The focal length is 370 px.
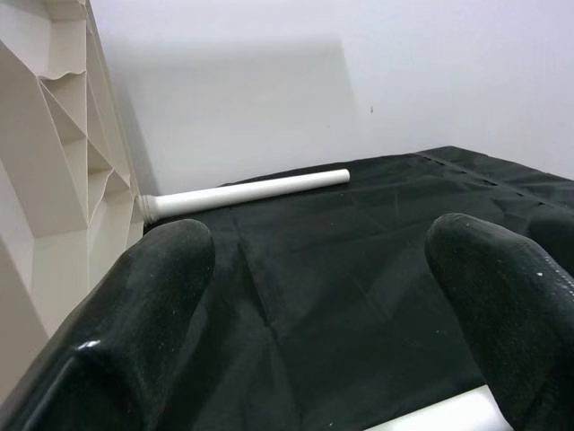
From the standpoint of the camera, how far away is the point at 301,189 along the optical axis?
70.6cm

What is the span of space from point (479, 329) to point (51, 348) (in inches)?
3.18

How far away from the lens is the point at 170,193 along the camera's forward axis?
0.681 metres

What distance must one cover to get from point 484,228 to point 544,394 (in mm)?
34

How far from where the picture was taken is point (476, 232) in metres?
0.081

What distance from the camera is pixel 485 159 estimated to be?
828 millimetres

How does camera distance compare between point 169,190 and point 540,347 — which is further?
point 169,190

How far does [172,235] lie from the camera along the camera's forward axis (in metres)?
0.083

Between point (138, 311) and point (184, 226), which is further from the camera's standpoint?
point (184, 226)

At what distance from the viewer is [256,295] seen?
448 millimetres

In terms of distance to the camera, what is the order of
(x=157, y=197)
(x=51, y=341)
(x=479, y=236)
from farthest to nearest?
(x=157, y=197), (x=479, y=236), (x=51, y=341)

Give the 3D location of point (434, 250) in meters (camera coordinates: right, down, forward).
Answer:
(0.037, 0.009, 0.094)

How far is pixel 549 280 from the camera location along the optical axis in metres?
0.064

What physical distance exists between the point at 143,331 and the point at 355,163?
0.774 m

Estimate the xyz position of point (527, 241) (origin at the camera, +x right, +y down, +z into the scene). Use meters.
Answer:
(0.048, 0.005, 0.073)

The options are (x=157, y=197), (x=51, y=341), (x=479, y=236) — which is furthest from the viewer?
(x=157, y=197)

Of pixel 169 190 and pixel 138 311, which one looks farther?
pixel 169 190

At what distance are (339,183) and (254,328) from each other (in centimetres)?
41.4

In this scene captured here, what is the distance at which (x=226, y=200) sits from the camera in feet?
2.153

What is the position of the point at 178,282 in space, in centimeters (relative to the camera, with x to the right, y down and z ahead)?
(-2.3, 1.3, 7.3)

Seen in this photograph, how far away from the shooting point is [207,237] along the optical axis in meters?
0.096

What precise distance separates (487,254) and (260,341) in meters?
0.344

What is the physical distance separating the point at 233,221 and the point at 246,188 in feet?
0.226
